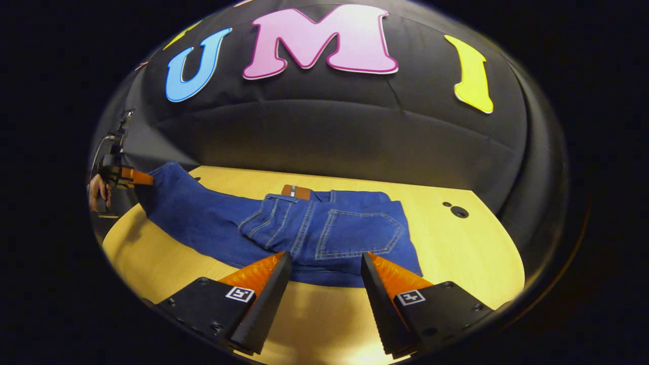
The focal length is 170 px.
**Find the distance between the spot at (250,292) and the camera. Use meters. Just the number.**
0.066

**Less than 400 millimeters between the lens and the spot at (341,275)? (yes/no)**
yes

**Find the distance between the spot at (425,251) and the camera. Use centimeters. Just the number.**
21.0

